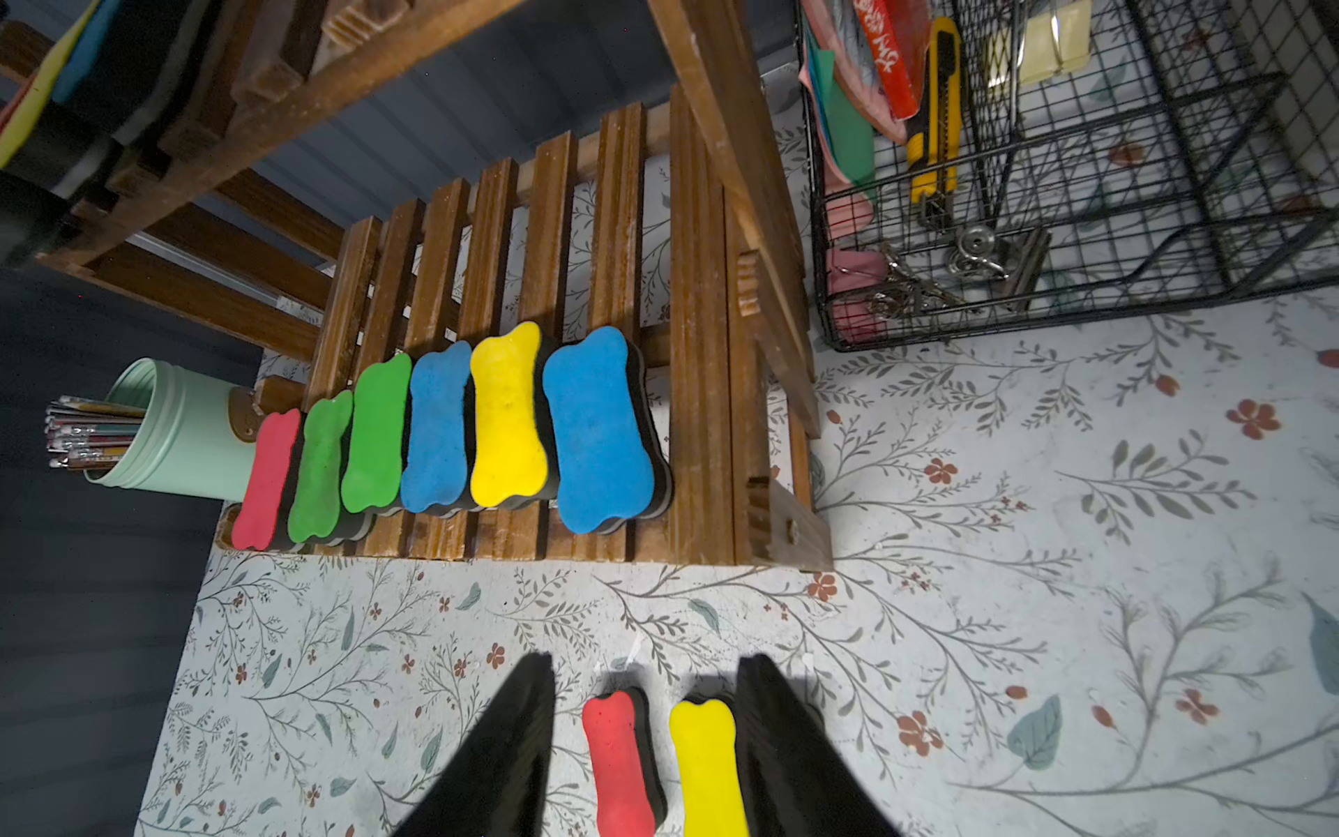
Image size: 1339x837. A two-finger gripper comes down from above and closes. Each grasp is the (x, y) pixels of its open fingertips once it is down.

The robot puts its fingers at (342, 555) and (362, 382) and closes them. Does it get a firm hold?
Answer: No

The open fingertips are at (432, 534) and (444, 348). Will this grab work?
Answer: Yes

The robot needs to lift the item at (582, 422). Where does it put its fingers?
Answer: [[418, 535], [437, 349]]

